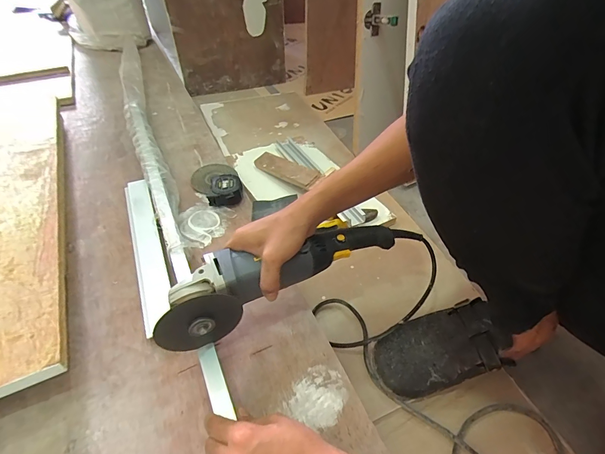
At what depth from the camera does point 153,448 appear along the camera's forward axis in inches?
15.49

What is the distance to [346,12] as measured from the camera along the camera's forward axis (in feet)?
3.384

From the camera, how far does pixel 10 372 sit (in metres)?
0.402

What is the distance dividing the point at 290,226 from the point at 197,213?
12.85 inches

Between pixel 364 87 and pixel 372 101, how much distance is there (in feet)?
0.123

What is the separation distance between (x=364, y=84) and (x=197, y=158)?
1.422ft

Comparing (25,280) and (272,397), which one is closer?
(272,397)

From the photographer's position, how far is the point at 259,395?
42.9 cm

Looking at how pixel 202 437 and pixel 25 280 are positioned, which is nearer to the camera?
pixel 202 437

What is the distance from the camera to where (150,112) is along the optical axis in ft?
3.408

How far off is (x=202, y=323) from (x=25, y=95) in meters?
1.196

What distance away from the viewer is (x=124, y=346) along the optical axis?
1.597 ft

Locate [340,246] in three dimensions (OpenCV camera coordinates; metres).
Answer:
(0.057, 0.030, 0.493)

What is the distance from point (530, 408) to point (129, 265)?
66.2cm

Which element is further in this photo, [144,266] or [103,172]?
[103,172]

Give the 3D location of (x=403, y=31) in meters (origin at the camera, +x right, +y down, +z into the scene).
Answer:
(0.222, -0.425, 0.733)

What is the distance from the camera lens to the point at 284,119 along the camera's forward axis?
107.5 cm

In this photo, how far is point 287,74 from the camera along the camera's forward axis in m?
1.305

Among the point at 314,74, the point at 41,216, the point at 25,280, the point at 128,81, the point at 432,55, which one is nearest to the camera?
the point at 432,55

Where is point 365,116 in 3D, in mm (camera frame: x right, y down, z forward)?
(161, -275, 843)

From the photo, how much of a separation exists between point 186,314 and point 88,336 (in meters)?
0.220

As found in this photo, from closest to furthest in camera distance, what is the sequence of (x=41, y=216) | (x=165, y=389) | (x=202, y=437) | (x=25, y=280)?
(x=202, y=437), (x=165, y=389), (x=25, y=280), (x=41, y=216)

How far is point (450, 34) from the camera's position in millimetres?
179
